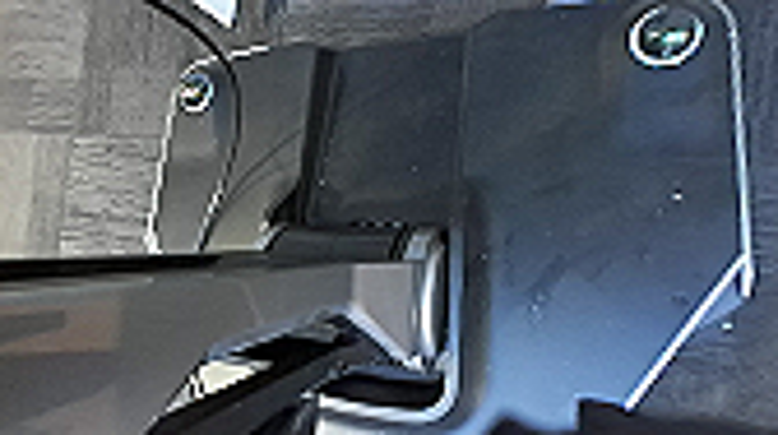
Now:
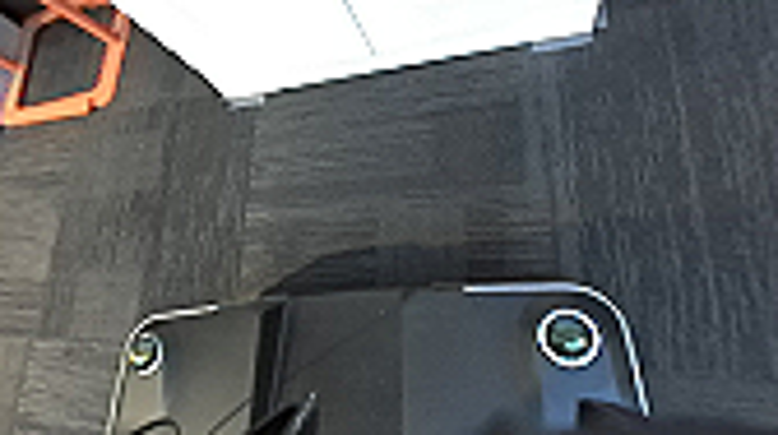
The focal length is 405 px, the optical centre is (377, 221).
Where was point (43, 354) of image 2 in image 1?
[85, 150]
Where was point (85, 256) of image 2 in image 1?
[119, 53]
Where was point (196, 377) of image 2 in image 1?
[248, 110]
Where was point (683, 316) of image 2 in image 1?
[761, 105]
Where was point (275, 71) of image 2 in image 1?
out of view
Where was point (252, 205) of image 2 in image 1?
out of view
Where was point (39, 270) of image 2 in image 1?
[73, 69]
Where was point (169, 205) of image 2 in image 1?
out of view
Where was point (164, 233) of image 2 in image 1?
[199, 27]
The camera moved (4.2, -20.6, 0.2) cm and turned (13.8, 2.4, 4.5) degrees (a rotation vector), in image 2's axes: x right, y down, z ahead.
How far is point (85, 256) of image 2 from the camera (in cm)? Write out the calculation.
In image 1: (119, 53)
Lens distortion: small
With the camera's turn undone = (119, 53) rotated by (-13.8, -2.4, -4.5) degrees = (103, 176)
Parallax in y = 176 - 256 = -80 px
Pixels from centre = 176 - 221 = -45 px
Depth = (focal length · move down - pixels from centre · move ahead) / parallax = (405 · (-20.6) - (-45) · 0.2) / (-80) = (-8343 - (-9)) / (-80) = -8334 / (-80) = 104.2 cm
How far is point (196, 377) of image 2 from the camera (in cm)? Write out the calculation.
In image 1: (248, 110)
Lens distortion: small
With the camera's turn undone = (248, 110) rotated by (-13.8, -2.4, -4.5) degrees = (229, 220)
Parallax in y = 220 - 377 = -157 px
Pixels from centre = 220 - 221 = -1 px
Depth = (focal length · move down - pixels from centre · move ahead) / parallax = (405 · (-20.6) - (-1) · 0.2) / (-157) = (-8343 - (-0.2)) / (-157) = -8342.8 / (-157) = 53.1 cm
